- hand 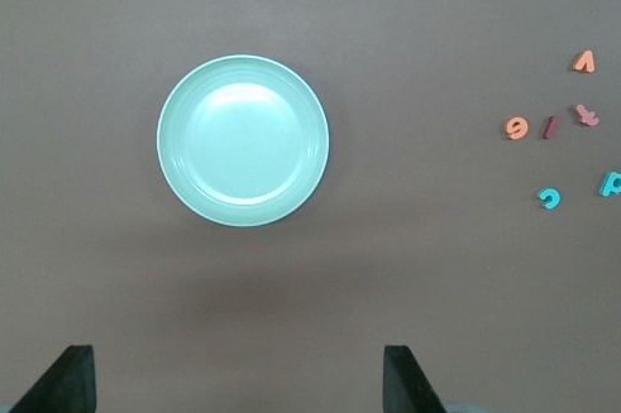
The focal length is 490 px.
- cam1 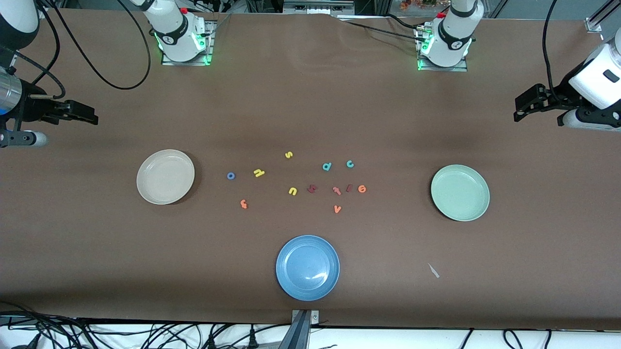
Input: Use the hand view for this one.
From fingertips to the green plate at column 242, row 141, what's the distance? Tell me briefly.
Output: Something like 0.428m.
